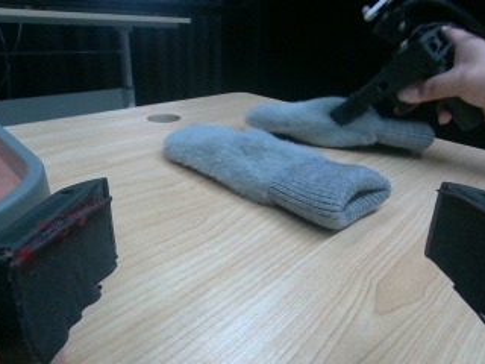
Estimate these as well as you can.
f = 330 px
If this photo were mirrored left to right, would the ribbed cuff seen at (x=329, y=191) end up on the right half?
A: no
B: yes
A
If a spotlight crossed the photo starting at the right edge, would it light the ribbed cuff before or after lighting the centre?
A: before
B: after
A
